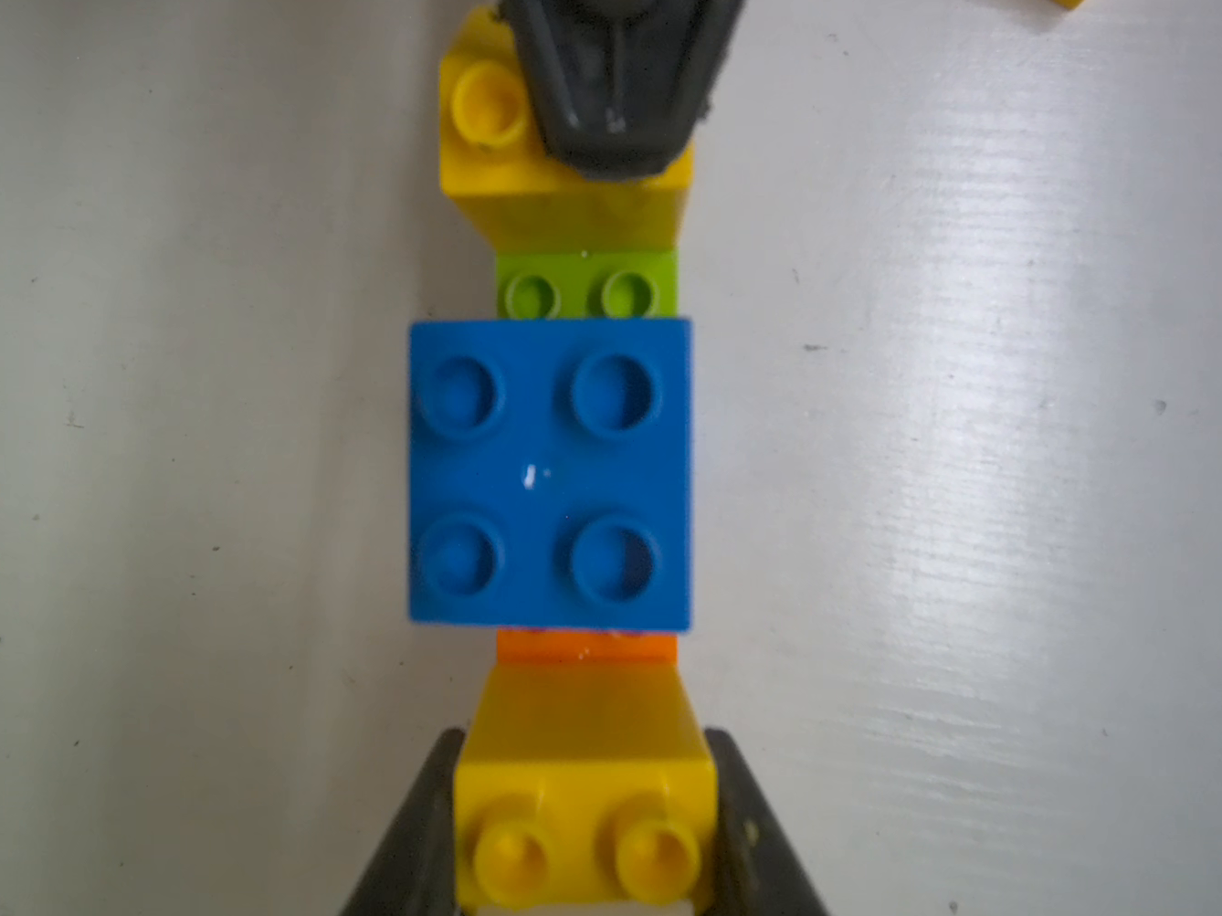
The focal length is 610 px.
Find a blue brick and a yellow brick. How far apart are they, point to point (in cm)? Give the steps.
Blue brick: pixel (550, 473), depth ≈ 7.7 cm
Yellow brick: pixel (584, 828), depth ≈ 7.3 cm
Offset across the image ≈ 4.0 cm
Depth offset = 7.7 − 7.3 = 0.4 cm
Total distance = √(offset across the image² + depth offset²) = √(4.0² + 0.4²) = 4.0 cm
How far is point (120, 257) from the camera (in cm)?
17.7
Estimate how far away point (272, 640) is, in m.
0.170
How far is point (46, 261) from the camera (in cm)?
18.0
